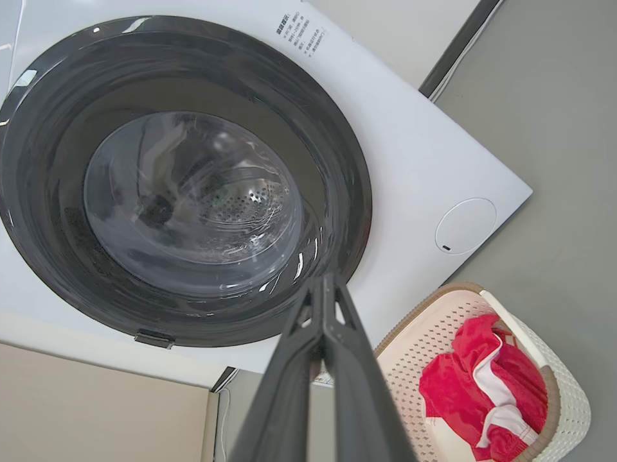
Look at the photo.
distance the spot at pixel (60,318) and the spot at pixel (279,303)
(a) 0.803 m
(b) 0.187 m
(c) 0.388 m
c

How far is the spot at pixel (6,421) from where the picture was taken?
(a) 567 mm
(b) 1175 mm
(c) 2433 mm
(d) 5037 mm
b

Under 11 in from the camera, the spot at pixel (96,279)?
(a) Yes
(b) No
b

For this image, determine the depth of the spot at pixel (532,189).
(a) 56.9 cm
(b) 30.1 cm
a

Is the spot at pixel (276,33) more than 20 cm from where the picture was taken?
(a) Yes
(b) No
a

